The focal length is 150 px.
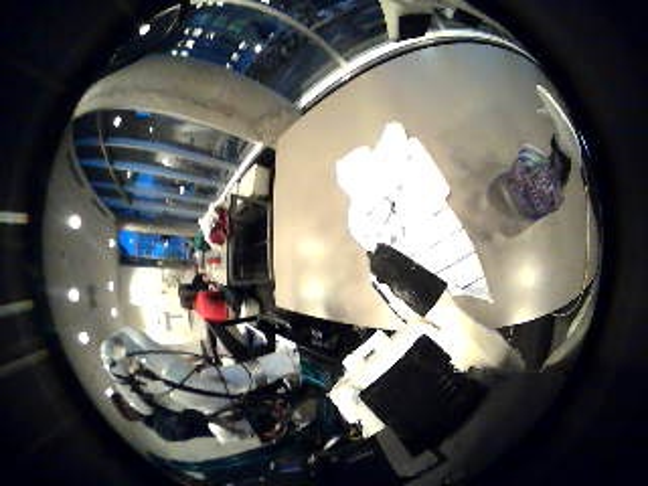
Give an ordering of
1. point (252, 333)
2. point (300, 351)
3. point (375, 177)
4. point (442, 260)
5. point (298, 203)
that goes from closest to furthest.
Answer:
1. point (442, 260)
2. point (375, 177)
3. point (300, 351)
4. point (298, 203)
5. point (252, 333)

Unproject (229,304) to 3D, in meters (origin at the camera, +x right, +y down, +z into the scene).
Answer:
(-1.258, 0.877, 1.763)

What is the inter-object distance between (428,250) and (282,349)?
588 millimetres

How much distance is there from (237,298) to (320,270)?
6.367 ft

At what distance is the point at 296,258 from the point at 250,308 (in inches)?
71.65

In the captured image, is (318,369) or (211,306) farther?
(211,306)

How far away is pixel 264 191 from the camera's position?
196.7 cm

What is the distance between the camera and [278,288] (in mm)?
655

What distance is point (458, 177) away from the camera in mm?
258

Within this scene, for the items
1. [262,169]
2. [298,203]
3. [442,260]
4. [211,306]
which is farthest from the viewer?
[262,169]

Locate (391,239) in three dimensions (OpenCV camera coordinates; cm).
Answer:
(14.4, 0.1, 31.0)

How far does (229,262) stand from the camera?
4.290 ft

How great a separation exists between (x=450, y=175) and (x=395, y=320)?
368mm

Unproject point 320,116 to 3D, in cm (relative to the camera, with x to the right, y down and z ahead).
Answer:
(-1.3, -57.0, 59.1)

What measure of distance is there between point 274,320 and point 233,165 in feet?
10.33

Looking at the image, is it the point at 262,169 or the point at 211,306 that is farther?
the point at 262,169

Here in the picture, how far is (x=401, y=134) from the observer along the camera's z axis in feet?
1.09

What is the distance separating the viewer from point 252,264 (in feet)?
7.54

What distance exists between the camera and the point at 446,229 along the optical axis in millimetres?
274

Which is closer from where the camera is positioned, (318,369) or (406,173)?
(406,173)

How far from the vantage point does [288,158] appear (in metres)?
0.71

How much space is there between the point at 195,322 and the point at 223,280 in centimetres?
443.9

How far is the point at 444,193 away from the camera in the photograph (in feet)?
0.88
